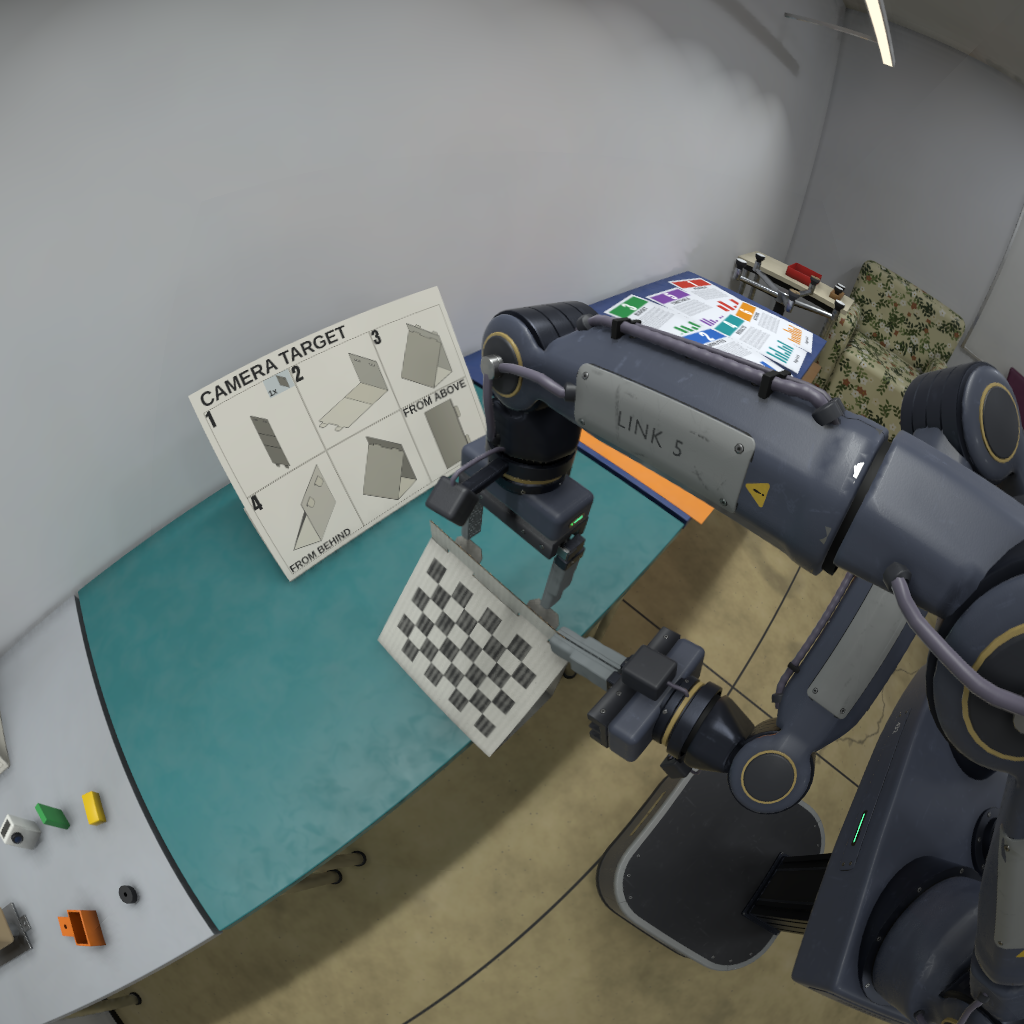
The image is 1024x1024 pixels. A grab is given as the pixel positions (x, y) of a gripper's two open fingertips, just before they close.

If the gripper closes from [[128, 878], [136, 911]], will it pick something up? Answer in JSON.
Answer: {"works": true}

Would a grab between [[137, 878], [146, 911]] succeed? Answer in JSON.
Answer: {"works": false, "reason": "slips"}

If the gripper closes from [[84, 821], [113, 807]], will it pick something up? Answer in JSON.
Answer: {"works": true}

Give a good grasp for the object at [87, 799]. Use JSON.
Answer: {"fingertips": [[92, 784], [103, 833]]}

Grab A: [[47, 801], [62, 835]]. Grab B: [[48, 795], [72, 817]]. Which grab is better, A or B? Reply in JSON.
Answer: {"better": "A", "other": "slips"}

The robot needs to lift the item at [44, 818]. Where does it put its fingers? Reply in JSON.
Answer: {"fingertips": [[44, 801], [65, 835]]}

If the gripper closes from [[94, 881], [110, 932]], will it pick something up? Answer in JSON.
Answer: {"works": false, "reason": "misses"}

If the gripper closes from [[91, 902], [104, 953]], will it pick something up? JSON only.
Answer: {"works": true}

